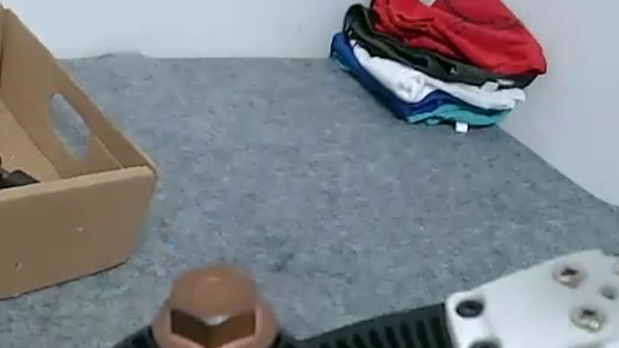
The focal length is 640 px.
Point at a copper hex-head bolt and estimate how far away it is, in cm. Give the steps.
Pixel: (214, 326)
Edges: (169, 296), (269, 346)
Apparent span = √((269 - 169)² + (346 - 296)²) = 112 px
True span ≈ 1.9 cm
Distance = focal length × true span / apparent span = 640 × 1.9 / 112 = 10.9 cm
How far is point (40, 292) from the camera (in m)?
0.329
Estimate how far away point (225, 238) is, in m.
0.412
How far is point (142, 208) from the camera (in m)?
0.336
